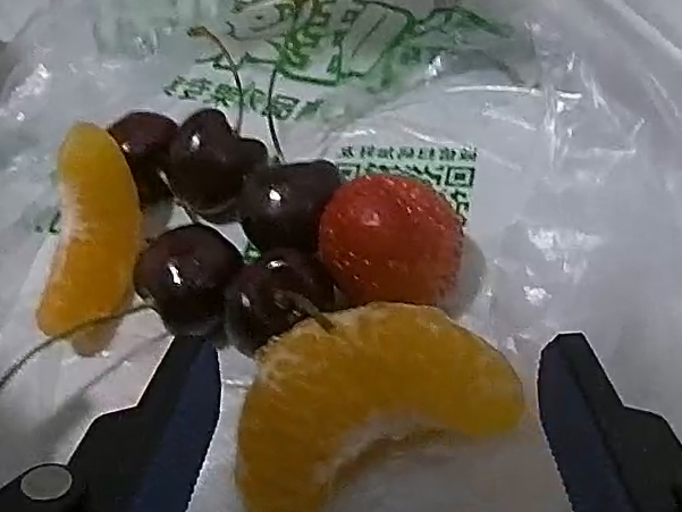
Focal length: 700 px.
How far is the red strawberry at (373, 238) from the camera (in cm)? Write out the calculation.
Real span ≈ 3.1 cm
Edge pixels: (319, 238), (462, 240)
Apparent span = sqrt((462 - 319)^2 + (240 - 238)^2) = 143 px
Depth = focal length * real span / apparent span = 700 * 3.1 / 143 = 15.2 cm
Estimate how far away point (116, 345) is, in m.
0.168
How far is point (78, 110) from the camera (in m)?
0.244
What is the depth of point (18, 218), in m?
0.207
